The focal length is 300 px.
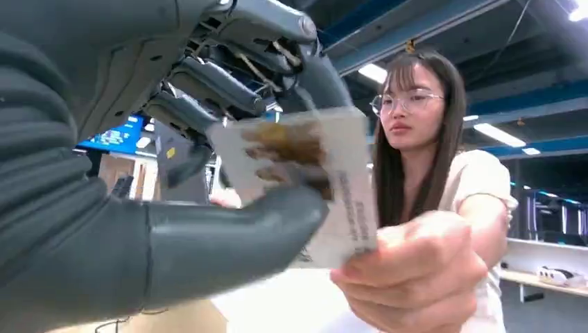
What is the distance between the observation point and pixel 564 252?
181.2cm

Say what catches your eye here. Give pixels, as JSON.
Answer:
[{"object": "card", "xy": [344, 156]}]
